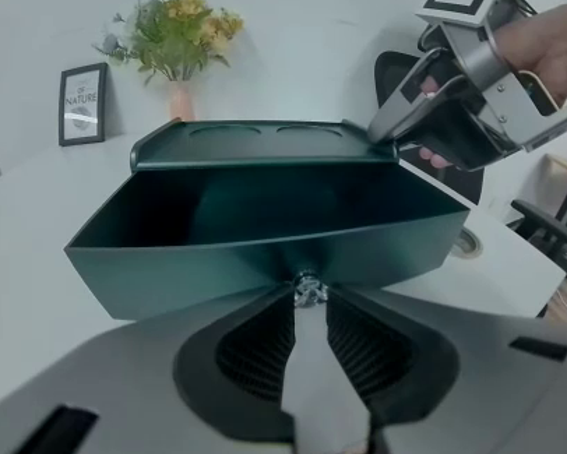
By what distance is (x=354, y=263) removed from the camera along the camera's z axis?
5.01 inches

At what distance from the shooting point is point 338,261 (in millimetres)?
123

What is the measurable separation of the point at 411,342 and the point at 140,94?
0.655 metres

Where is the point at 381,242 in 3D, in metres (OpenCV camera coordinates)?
(0.059, 0.011, 0.121)

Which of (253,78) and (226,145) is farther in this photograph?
(253,78)

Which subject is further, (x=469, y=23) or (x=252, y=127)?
(x=252, y=127)

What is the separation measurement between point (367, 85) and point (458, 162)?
499 mm

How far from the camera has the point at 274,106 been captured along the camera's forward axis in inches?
19.74

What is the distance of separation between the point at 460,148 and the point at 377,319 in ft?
0.584

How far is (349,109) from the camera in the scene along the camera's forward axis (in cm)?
53.5

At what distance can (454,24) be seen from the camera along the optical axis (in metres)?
0.077

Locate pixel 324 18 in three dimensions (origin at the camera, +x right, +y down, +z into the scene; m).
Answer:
(0.096, -0.523, 0.364)

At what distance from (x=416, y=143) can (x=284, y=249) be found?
17.5 centimetres

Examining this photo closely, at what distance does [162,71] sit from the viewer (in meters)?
0.350

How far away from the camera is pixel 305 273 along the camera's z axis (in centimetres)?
12.3

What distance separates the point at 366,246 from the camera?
0.120 m

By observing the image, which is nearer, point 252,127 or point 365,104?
point 252,127

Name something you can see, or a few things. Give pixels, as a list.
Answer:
- drawer (257, 238)
